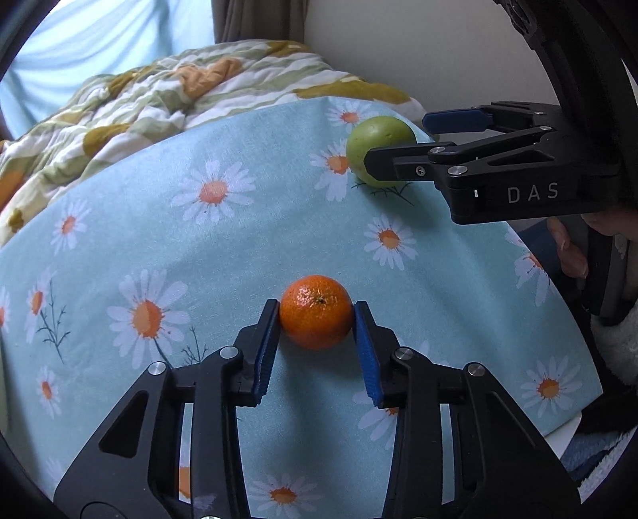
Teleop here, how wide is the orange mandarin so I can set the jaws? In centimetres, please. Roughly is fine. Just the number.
3

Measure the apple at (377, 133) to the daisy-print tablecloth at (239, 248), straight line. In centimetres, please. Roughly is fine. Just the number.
11

